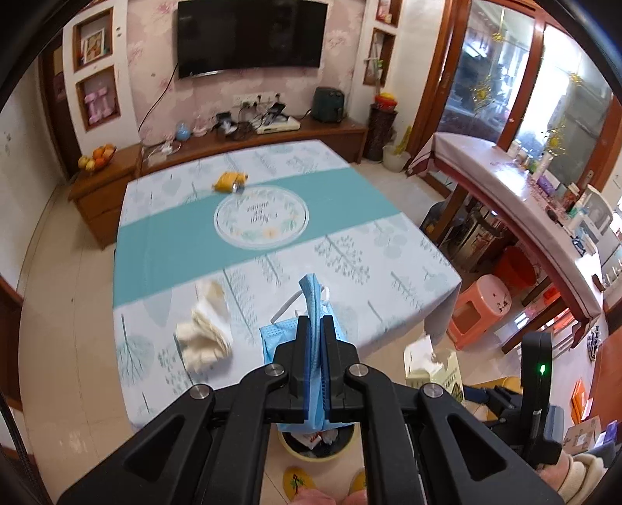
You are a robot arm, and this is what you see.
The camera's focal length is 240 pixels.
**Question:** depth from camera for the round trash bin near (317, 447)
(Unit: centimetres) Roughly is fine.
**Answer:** 66 cm

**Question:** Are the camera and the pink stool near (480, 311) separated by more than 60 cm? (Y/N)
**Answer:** Y

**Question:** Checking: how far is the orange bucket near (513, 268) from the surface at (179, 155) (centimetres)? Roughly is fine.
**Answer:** 224 cm

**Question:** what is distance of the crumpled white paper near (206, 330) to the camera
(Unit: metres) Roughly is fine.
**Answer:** 0.26 m

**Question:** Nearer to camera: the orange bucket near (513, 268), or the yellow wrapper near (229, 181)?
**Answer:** the yellow wrapper

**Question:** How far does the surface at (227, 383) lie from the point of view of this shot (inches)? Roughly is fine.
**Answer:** 11 in

